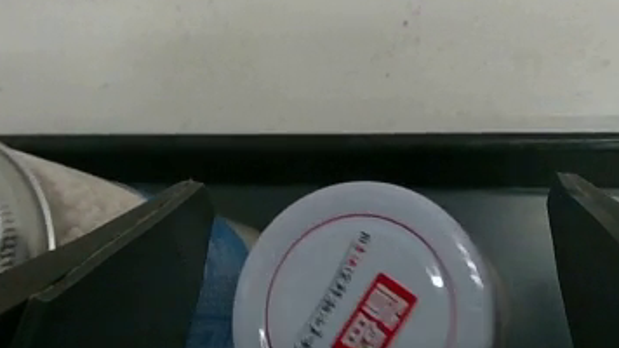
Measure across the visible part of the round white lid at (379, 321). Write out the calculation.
Actual span ≈ 6.0 cm
Opposite edges: (233, 321), (492, 321)
Span in pixels = 492 - 233 = 259 px
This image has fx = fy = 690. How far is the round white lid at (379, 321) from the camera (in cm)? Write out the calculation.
Distance = focal length × actual span / span in pixels = 690 × 6.0 / 259 = 16.0 cm
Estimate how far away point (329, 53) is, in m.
0.280
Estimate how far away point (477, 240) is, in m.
0.247
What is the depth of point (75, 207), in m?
0.137
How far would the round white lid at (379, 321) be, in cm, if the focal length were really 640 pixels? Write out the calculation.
Distance = focal length × actual span / span in pixels = 640 × 6.0 / 259 = 14.8 cm
